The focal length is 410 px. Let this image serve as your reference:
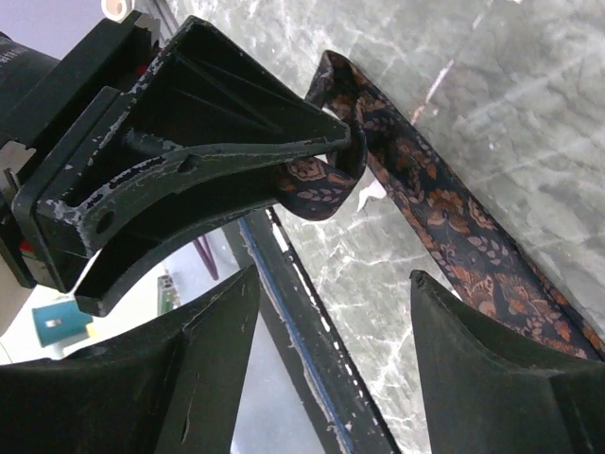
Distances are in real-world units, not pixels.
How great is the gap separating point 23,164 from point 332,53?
172 mm

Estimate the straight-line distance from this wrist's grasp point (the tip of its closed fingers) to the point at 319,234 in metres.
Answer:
0.177

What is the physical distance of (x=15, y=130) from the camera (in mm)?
122

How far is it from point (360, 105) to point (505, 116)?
3.39 inches

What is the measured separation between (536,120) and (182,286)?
74.3cm

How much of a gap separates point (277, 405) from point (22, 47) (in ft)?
1.417

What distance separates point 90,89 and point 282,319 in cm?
30.5

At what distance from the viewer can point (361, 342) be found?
0.305 meters

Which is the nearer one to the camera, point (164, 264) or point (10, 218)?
point (10, 218)

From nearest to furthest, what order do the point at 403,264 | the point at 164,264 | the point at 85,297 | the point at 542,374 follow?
1. the point at 542,374
2. the point at 85,297
3. the point at 403,264
4. the point at 164,264

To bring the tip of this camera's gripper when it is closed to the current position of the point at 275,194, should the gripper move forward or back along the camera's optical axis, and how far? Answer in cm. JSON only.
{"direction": "forward", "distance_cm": 4.6}

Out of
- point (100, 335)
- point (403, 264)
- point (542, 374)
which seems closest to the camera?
point (542, 374)

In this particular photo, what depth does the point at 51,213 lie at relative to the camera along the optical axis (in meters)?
0.115

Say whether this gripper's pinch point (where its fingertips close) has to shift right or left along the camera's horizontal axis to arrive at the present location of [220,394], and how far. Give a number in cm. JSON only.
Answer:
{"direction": "left", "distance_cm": 3.2}

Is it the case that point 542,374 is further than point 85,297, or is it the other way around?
point 85,297

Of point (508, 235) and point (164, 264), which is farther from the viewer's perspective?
point (164, 264)

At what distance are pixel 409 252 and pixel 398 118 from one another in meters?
0.077

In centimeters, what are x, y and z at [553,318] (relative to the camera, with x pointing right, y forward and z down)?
(10.4, 15.9, 3.8)

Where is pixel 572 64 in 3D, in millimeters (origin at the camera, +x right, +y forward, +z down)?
(99, 139, -60)

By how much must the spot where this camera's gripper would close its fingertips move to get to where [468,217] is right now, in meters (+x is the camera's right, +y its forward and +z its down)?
(0.066, 0.036, -0.023)

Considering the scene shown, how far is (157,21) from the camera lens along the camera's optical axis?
165mm

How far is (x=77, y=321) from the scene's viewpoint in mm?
2578

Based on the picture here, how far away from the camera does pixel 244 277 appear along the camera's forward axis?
133mm

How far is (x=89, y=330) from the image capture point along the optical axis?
2.590 m

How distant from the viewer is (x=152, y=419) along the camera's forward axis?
73 millimetres

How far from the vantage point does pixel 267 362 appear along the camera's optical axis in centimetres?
48.3

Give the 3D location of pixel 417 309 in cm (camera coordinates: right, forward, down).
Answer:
(3.6, 12.6, 2.6)
